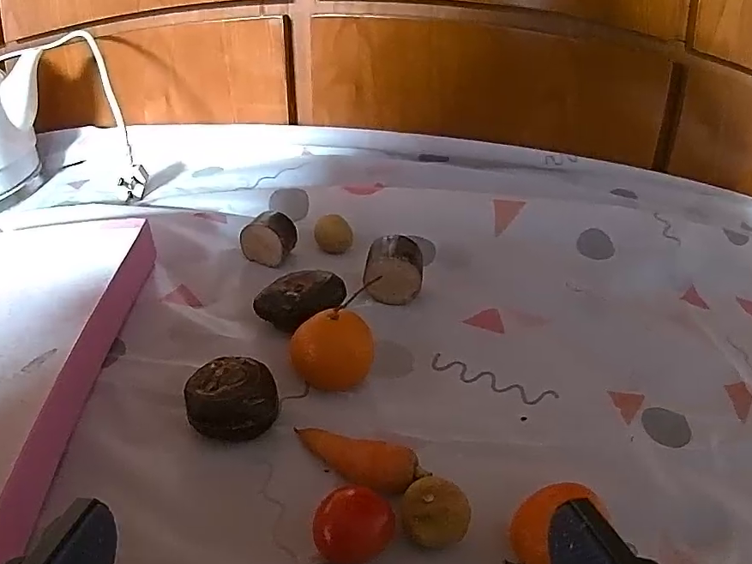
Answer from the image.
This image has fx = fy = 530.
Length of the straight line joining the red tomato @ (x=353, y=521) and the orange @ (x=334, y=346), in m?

Around 0.092 metres

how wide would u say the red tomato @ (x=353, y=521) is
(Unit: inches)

Around 1.2 inches

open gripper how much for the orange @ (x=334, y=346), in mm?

Around 39 millimetres

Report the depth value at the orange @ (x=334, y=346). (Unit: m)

Around 0.245 metres

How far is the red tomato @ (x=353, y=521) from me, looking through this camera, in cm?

Around 17.5 centimetres

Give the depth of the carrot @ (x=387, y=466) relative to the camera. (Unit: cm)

Around 20.2 centimetres

